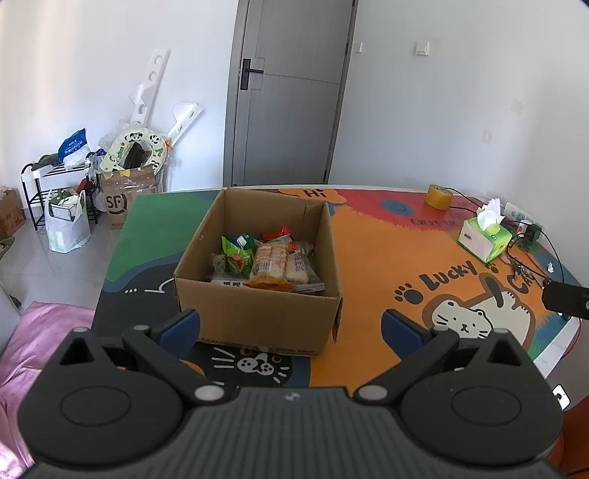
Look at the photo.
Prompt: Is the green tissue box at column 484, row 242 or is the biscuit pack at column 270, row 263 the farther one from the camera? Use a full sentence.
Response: Checking the green tissue box at column 484, row 242 against the biscuit pack at column 270, row 263, the farther from the camera turns out to be the green tissue box.

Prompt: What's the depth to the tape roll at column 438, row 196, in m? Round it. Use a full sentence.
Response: The camera sees the tape roll at column 438, row 196 at a depth of 0.74 m.

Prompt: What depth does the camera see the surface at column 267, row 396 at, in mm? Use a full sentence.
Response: The surface at column 267, row 396 lies at roughly 58 mm from the camera.

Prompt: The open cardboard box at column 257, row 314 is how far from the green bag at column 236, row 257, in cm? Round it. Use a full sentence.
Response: The distance separating the green bag at column 236, row 257 and the open cardboard box at column 257, row 314 is roughly 9 cm.

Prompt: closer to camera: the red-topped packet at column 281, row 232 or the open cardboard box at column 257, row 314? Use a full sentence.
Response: For the red-topped packet at column 281, row 232 versus the open cardboard box at column 257, row 314, closer to the camera is the open cardboard box.

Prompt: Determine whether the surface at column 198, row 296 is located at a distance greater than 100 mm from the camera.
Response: Yes.

